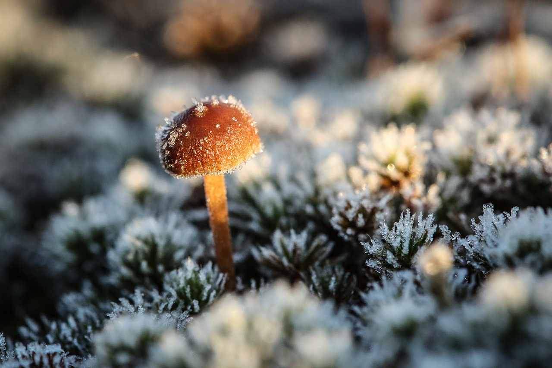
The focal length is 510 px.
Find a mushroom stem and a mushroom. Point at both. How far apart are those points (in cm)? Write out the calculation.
Mushroom stem: at (220, 226), depth ≈ 8.3 cm
Mushroom: at (210, 158), depth ≈ 7.3 cm
Difference across the image ≈ 1.1 cm
Depth difference = 8.3 − 7.3 = 1.0 cm
Total distance = √(difference across the image² + depth difference²) = √(1.1² + 1.0²) = 1.5 cm
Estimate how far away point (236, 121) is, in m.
0.07
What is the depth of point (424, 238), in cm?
7.6
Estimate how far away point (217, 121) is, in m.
0.07
